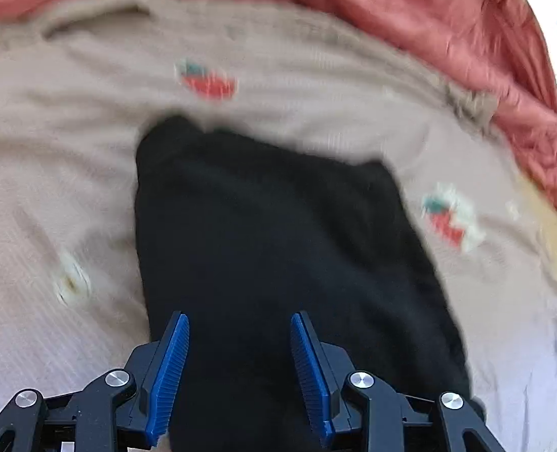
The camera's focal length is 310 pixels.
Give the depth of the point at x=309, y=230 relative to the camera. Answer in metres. around 0.175 m
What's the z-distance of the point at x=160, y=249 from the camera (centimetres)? around 15.4 cm
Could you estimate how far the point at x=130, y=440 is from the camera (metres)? around 0.055 m
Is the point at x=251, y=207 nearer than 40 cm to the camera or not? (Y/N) Y
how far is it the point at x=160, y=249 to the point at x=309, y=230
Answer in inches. around 3.2 in
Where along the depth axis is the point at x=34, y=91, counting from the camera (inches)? around 8.0 in
